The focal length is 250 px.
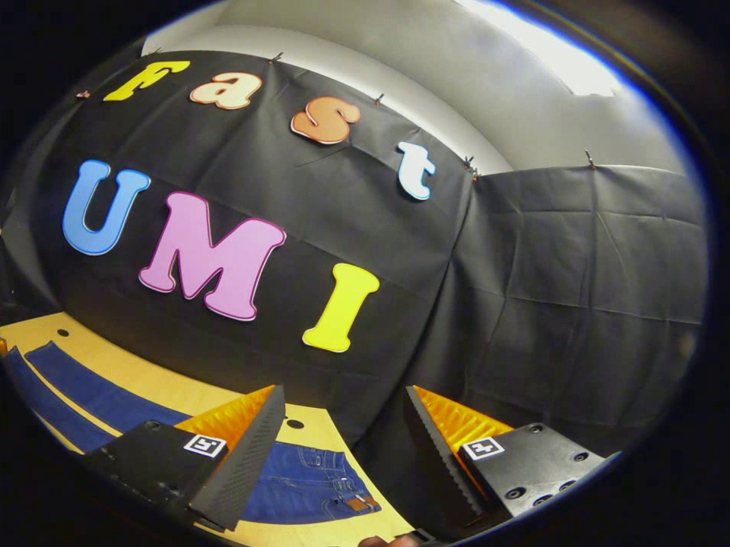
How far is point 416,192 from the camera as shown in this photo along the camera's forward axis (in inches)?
31.51

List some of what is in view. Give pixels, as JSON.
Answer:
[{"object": "waist", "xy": [344, 483]}]

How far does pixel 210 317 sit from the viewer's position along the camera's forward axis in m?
0.542

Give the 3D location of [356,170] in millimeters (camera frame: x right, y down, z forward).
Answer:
(-22, -375, 715)

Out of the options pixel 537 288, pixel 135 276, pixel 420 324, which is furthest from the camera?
pixel 420 324

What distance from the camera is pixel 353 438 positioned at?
2.563 ft

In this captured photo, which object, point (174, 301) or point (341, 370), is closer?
point (174, 301)

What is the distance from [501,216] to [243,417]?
1.002 meters

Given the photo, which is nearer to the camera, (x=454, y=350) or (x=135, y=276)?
(x=135, y=276)

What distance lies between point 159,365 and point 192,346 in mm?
147

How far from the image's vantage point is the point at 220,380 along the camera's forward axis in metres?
0.554

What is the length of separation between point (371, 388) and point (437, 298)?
0.449 m

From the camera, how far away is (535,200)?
2.348 feet

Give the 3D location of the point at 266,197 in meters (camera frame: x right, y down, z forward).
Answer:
(-0.263, -0.238, 0.591)

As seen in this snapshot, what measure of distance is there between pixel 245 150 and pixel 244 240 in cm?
31.7

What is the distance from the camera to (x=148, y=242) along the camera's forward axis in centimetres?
45.6

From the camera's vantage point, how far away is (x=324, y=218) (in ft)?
2.196

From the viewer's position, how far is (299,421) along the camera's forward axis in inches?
21.77
